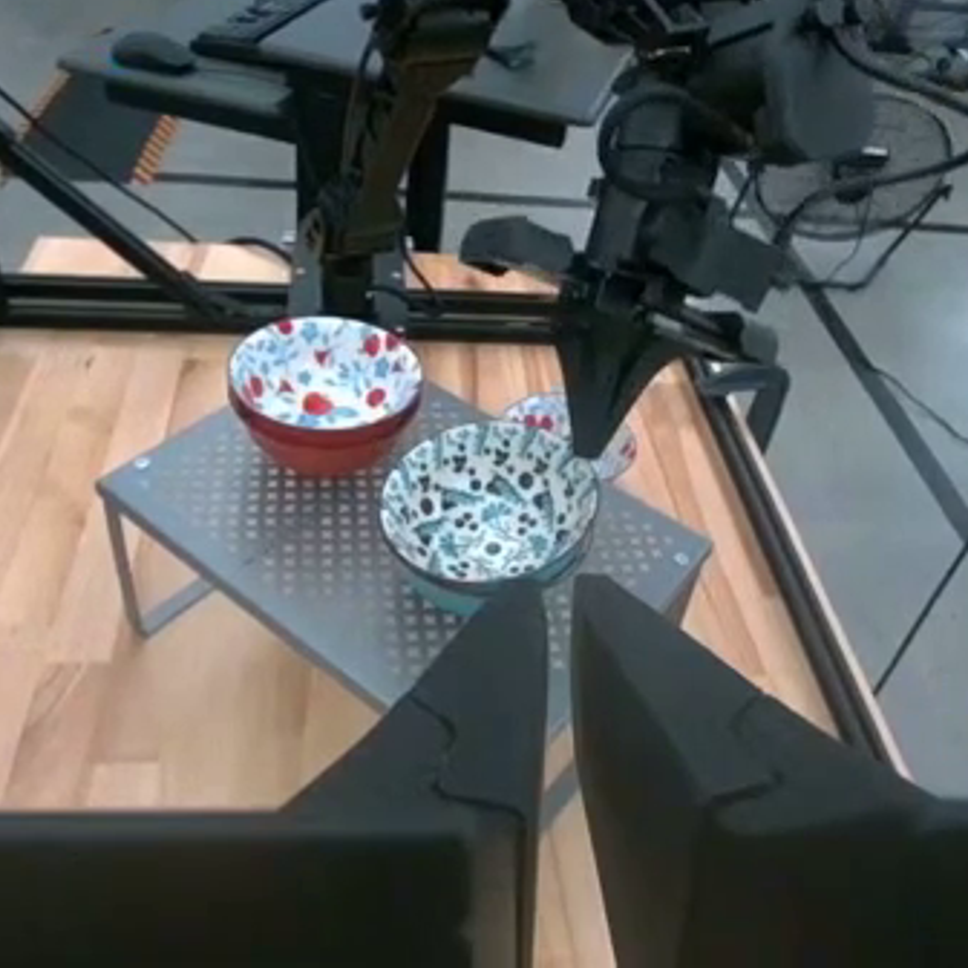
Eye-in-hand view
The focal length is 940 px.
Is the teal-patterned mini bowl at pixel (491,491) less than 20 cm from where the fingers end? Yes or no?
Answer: no
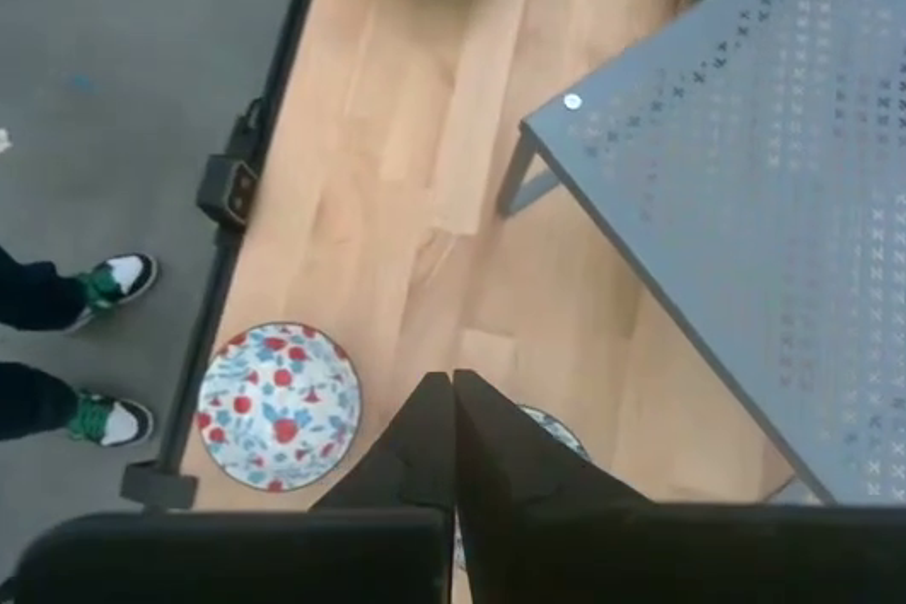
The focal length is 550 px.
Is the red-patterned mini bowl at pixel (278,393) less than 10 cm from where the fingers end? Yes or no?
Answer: no
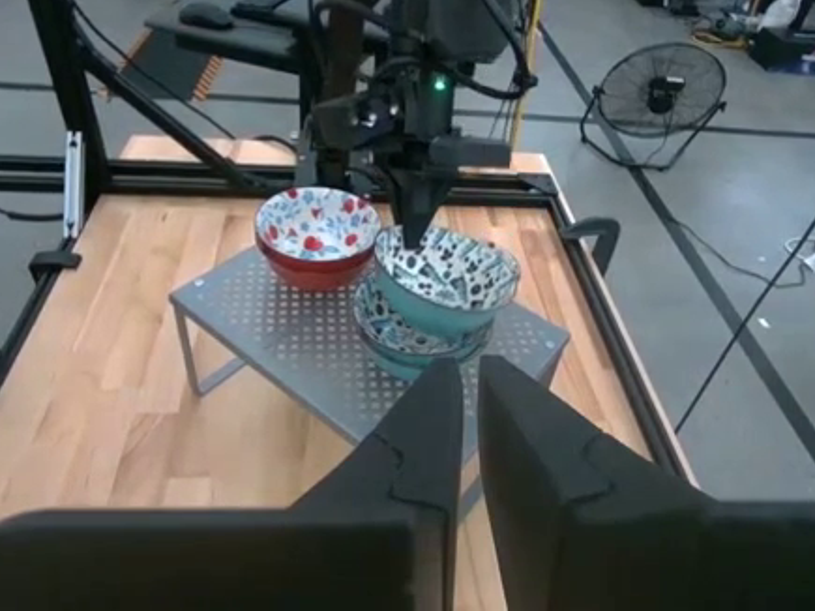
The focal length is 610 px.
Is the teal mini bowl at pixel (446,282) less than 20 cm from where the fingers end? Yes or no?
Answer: no
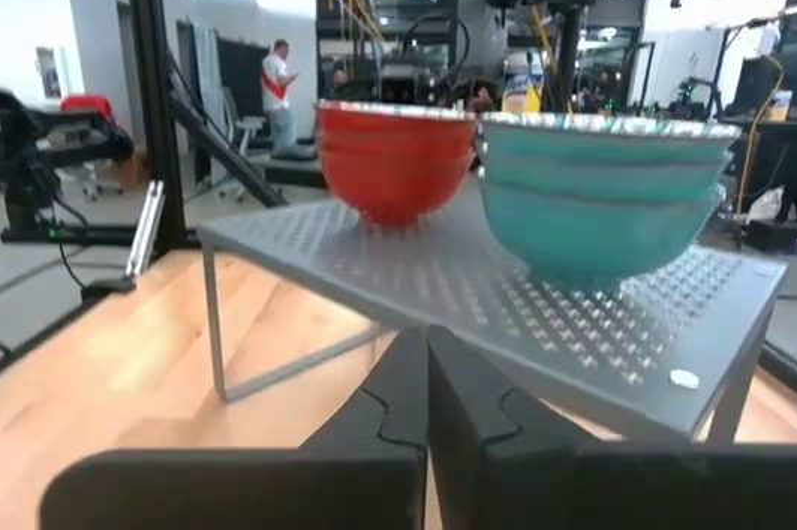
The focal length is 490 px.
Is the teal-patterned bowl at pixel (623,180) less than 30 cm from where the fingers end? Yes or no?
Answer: yes
